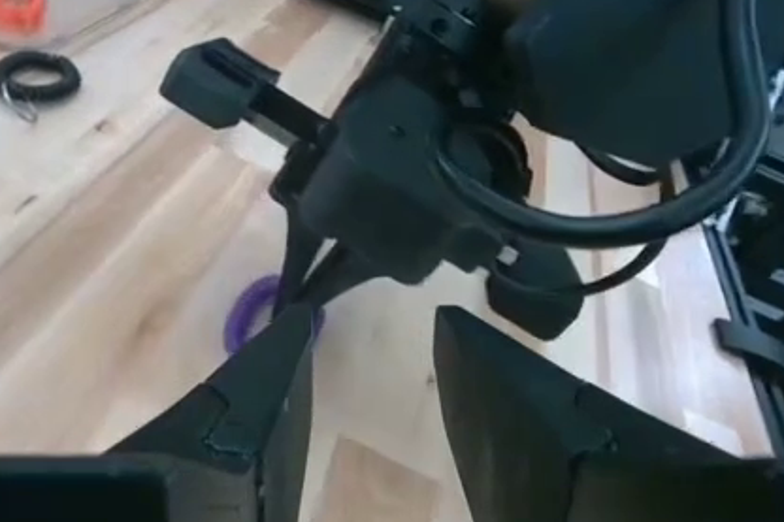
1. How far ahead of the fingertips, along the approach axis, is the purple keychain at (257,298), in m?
0.178m
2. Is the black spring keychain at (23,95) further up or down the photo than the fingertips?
up
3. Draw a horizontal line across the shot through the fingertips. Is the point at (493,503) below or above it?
below
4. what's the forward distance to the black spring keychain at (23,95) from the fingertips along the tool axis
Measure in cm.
26.5cm
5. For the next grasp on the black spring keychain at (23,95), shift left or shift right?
left
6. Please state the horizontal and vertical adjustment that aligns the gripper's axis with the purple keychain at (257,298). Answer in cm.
left 4.3cm and down 8.1cm
